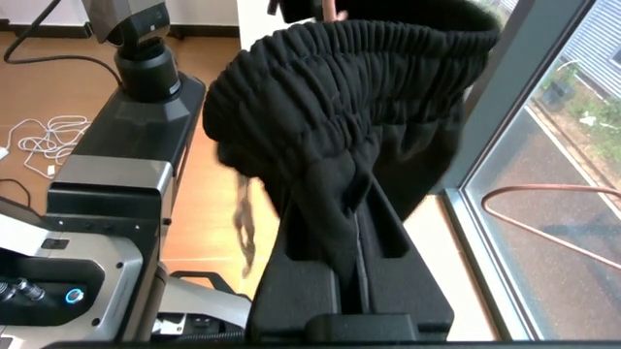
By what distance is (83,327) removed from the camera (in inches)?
12.68

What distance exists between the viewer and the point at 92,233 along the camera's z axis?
391 mm

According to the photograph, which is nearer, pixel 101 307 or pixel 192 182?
pixel 101 307

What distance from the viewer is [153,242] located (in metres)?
0.398

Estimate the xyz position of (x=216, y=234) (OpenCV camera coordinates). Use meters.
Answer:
(-0.376, 0.243, 1.296)

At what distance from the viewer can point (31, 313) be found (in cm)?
33.2

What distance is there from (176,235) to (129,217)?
926 millimetres

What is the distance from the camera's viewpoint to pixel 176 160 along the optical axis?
0.440 m

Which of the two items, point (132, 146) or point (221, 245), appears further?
point (221, 245)

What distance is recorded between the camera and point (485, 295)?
1167mm

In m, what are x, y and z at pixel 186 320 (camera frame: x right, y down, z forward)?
(-0.350, 0.420, 0.900)

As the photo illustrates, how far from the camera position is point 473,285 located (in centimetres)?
119.8

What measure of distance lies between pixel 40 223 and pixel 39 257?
0.049 meters

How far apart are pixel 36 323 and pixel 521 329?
4.283 feet

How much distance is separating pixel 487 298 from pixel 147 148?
1.251m

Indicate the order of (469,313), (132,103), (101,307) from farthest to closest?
1. (469,313)
2. (132,103)
3. (101,307)

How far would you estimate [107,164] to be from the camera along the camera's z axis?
16.62 inches

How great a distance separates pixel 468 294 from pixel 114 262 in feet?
3.999

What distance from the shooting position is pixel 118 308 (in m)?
0.346

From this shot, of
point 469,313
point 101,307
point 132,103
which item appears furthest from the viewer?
point 469,313

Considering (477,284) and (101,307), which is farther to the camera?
(477,284)

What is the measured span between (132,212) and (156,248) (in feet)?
0.186

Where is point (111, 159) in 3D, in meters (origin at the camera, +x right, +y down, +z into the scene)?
(-0.271, -0.022, 0.428)
